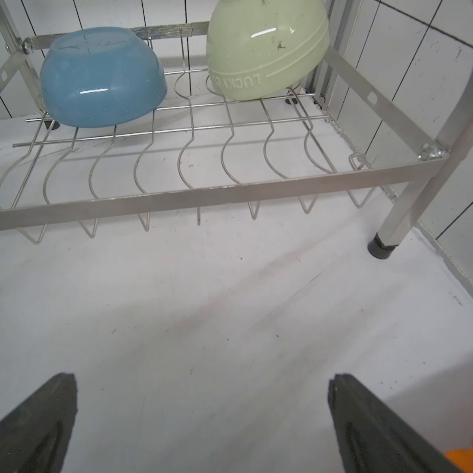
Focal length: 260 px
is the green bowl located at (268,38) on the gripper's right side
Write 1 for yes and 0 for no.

1

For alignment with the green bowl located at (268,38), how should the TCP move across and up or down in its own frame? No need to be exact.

5 centimetres right; 13 centimetres up.

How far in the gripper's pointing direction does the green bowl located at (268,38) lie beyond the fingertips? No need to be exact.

19 centimetres.

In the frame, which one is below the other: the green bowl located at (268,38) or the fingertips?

The fingertips.

